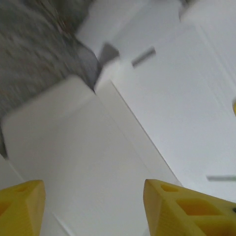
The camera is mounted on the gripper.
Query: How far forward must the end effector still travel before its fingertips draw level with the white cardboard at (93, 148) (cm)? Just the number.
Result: 13.8
